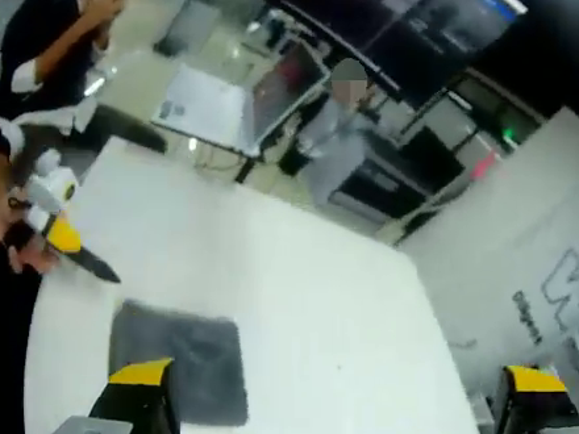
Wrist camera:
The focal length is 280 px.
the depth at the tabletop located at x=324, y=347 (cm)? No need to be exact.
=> approximately 54 centimeters
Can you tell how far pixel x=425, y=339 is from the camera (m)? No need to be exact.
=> approximately 0.79 meters
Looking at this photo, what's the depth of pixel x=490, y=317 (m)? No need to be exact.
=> approximately 1.93 meters
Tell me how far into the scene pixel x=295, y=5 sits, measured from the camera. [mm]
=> approximately 535 millimeters
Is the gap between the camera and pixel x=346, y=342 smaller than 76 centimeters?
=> yes
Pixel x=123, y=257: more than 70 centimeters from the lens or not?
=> no
